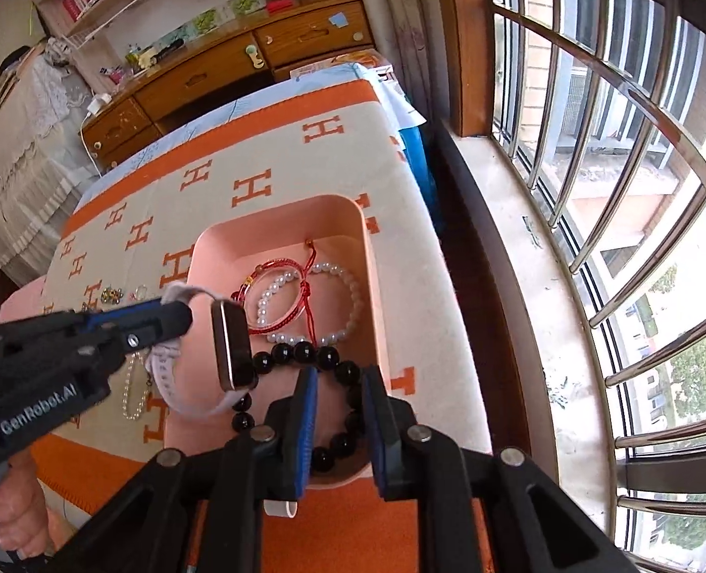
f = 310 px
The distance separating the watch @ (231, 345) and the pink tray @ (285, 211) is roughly one hundred sixteen millimetres.
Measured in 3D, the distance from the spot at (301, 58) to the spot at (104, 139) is eight hundred thirty-six millimetres.
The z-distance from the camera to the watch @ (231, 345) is one hundred twenty-five millimetres.
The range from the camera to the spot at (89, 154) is eight hundred forty-seven millimetres.
